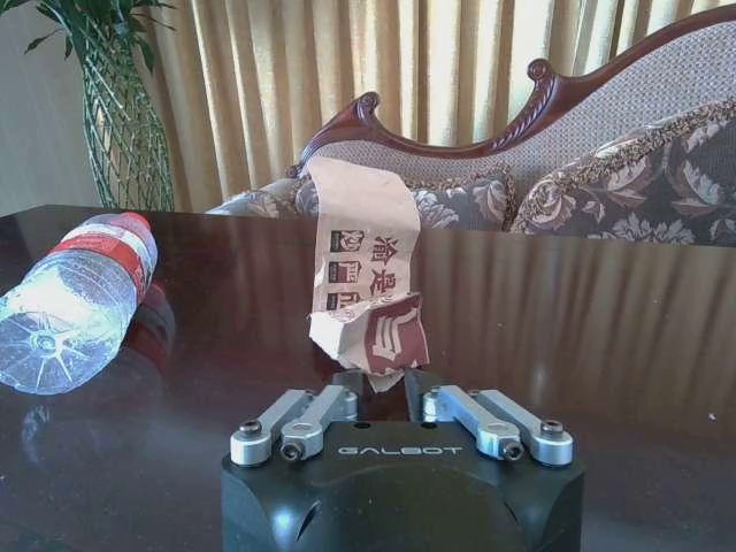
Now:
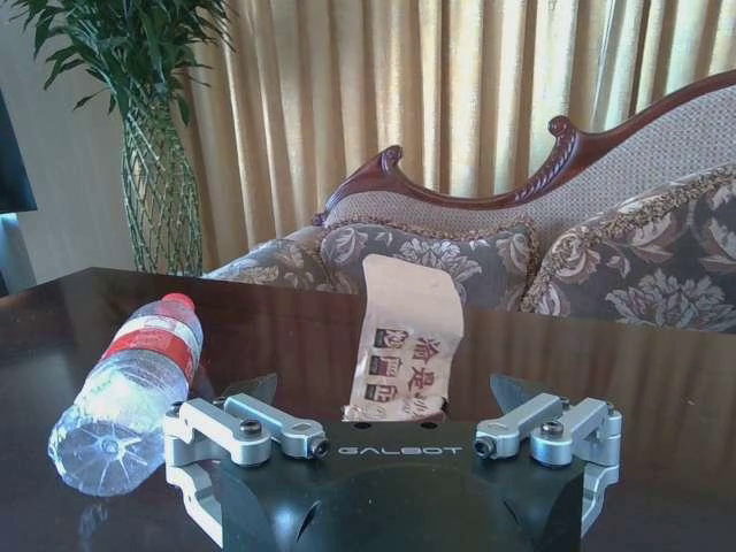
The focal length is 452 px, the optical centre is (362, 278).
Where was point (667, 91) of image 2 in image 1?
[648, 32]
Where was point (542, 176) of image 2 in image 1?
[520, 123]
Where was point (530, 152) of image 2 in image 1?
[509, 101]
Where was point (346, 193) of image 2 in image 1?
[321, 143]
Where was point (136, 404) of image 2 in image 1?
[73, 297]
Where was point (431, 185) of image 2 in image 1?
[409, 135]
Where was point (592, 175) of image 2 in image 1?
[570, 121]
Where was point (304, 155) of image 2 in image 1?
[278, 107]
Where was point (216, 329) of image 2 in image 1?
[176, 253]
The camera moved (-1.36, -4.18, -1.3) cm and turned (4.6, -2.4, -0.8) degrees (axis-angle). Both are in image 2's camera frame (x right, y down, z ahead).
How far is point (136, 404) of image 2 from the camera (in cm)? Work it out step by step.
Same point in image 1: (73, 297)
Lens distortion: small
Without the rotation = (73, 297) rotated by (-4.6, 2.4, 0.8) degrees = (97, 329)
Disparity in y = 329 − 404 = -75 px
Pixels from centre = 329 − 278 = 51 px
Depth = (focal length × move down − pixels from centre × move ahead) / disparity = (452 × (-4.18) − 51 × (-1.3)) / (-75) = (-1889.36 − (-66.3)) / (-75) = -1823.06 / (-75) = 24.3 cm
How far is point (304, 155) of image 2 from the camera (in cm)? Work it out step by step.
Same point in image 1: (278, 107)
Lens distortion: small
Without the rotation = (278, 107) rotated by (-4.6, 2.4, 0.8) degrees = (301, 147)
Disparity in y = 147 − 155 = -8 px, too small to triangulate
Estimated depth ≈ 236.6 cm
